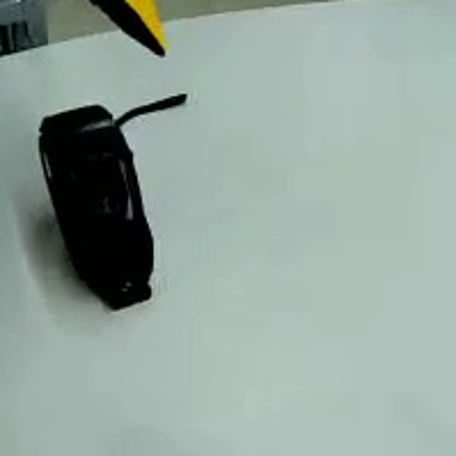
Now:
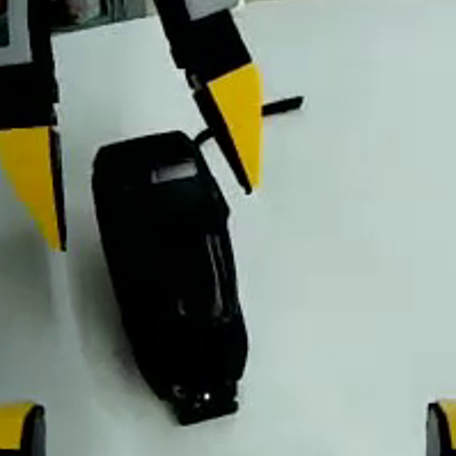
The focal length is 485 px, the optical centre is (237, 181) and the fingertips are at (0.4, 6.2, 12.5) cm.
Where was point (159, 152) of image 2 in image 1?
[85, 116]
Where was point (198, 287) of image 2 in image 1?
[117, 194]
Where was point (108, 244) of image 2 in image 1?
[54, 184]
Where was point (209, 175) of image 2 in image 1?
[122, 135]
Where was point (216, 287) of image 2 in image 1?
[129, 199]
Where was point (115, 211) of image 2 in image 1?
[65, 155]
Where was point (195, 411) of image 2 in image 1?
[122, 296]
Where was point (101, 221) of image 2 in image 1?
[48, 168]
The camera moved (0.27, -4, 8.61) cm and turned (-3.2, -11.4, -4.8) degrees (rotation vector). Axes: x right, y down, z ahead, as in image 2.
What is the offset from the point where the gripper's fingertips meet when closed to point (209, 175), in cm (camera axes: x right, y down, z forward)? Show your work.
Same point in image 1: (122, 135)
Lens distortion: small
Without the rotation = (122, 135) rotated by (3.2, 11.4, 4.8) degrees = (225, 104)
Shift in y = 104 - 175 = -71 px
Pixels from centre = 104 - 181 = -77 px
Depth = (focal length * move down - pixels from centre * move ahead) / shift = (485 * (-4) - (-77) * 8.61) / (-71) = (-1940 - (-662.97)) / (-71) = -1277.03 / (-71) = 18.0 cm
Right of the camera = (x - centre x) * depth / focal length = (209 - 237) * 18.0 / 485 = -1.0 cm
Down from the camera = (y - centre y) * depth / focal length = (175 - 181) * 18.0 / 485 = -0.2 cm
From the fingertips = (right, down, depth) - fingertips = (-1.0, -0.2, 18.0) - (0.4, 6.2, 12.5) = (-1.4, -6.4, 5.5) cm
Between the fingers? no
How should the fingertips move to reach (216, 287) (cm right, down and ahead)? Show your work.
Same point in image 1: (129, 199)
Lens distortion: small
Without the rotation = (129, 199) rotated by (3.2, 11.4, 4.8) degrees = (227, 167)
Shift in y = 167 - 287 = -120 px
Pixels from centre = 167 - 181 = -14 px
Depth = (focal length * move down - pixels from centre * move ahead) / shift = (485 * (-4) - (-14) * 8.61) / (-120) = (-1940 - (-120.54)) / (-120) = -1819.46 / (-120) = 15.2 cm
Right of the camera = (x - centre x) * depth / focal length = (216 - 237) * 15.2 / 485 = -0.7 cm
Down from the camera = (y - centre y) * depth / focal length = (287 - 181) * 15.2 / 485 = 3.3 cm
From the fingertips = (right, down, depth) - fingertips = (-0.7, 3.3, 15.2) - (0.4, 6.2, 12.5) = (-1.1, -2.9, 2.7) cm
Between the fingers? no
